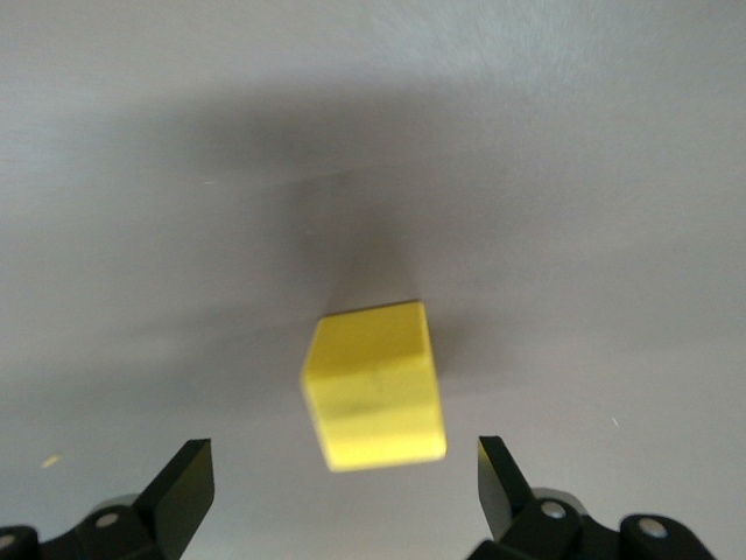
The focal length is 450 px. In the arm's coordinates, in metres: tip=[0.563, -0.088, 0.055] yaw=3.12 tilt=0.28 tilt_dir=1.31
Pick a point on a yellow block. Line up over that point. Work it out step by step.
Yellow block: at (368, 382)
Spot straight below the gripper: (349, 425)
Gap right in the image ~ 0.009 m
Gap up in the image ~ 0.020 m
Image right, in the arm's axes = (cos(yaw), sin(yaw)) = (cos(3.12), sin(3.12)) = (-1.000, 0.022)
Image up, in the arm's axes = (-sin(yaw), cos(yaw)) = (-0.022, -1.000)
Move = gap right * image right + gap up * image up = 0.009 * (-1.000, 0.022) + 0.020 * (-0.022, -1.000) = (-0.009, -0.020) m
Goal = tip + move = (0.563, -0.088) + (-0.009, -0.020) = (0.554, -0.108) m
Distance to move = sqrt((-0.009)**2 + (-0.020)**2) = 0.022 m
Lined up before the move (within 0.02 m)? 0.022 >= 0.02, so no
